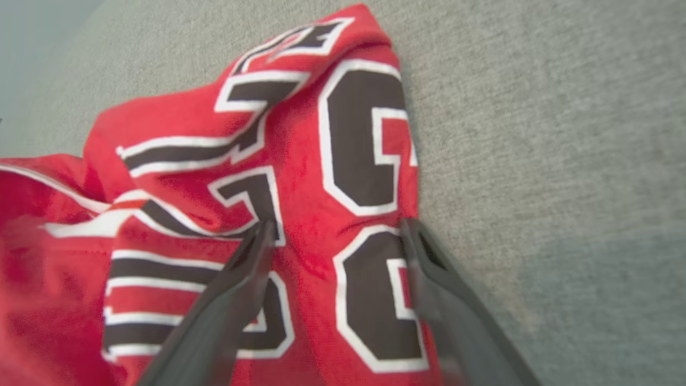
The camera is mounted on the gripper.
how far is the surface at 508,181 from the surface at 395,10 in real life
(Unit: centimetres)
About 7.2 cm
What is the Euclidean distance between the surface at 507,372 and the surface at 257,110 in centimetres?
About 7.9 cm
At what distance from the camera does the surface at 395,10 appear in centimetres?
About 11.5 cm
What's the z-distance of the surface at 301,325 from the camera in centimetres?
About 9.4 cm
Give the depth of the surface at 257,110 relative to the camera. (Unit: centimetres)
About 8.1 cm
